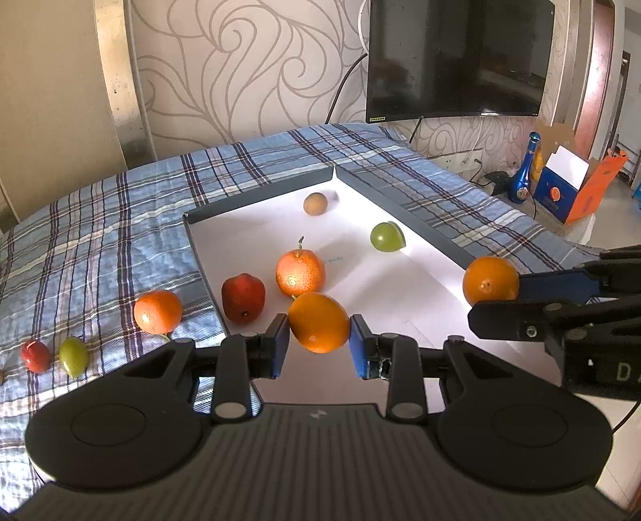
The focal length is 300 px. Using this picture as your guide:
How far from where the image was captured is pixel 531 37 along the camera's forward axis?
2.115 feet

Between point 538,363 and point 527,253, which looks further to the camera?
point 527,253

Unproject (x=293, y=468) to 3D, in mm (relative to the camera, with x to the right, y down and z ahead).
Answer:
(-5, 39, 43)

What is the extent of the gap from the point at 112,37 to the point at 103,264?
1.214 feet

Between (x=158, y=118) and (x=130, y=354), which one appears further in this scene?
(x=158, y=118)

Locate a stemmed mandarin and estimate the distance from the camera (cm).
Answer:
(301,273), 21.6 cm

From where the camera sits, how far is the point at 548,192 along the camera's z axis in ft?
3.316

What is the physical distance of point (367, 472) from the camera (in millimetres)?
42

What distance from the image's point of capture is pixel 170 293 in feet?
0.684

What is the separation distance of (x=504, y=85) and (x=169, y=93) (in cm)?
97.5

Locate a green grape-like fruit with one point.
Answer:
[387,237]

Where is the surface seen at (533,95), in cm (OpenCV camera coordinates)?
(85.4, -62.3, 84.7)

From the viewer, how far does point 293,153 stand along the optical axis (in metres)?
0.445

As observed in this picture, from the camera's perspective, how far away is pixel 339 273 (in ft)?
0.828

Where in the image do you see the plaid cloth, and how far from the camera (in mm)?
(120,225), 320 mm

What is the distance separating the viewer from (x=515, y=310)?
110 mm

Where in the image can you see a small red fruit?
(36, 356)

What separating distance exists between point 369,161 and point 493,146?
93.9cm

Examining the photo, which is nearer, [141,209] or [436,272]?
[436,272]

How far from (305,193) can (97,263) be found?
0.822 feet

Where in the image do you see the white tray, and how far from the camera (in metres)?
(257, 233), 0.293 metres

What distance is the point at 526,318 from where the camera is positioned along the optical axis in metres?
0.104
